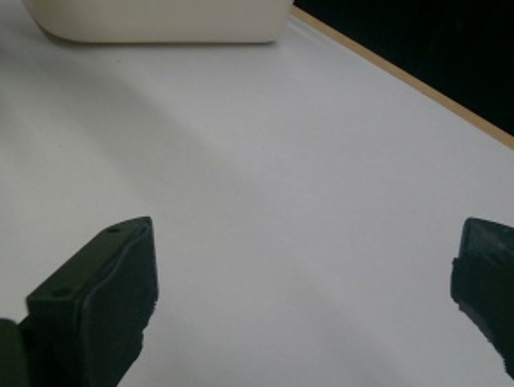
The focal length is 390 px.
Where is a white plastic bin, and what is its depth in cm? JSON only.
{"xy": [91, 22], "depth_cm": 29.7}
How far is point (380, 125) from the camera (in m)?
0.345
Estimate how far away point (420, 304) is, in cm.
20.3
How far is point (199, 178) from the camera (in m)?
0.229
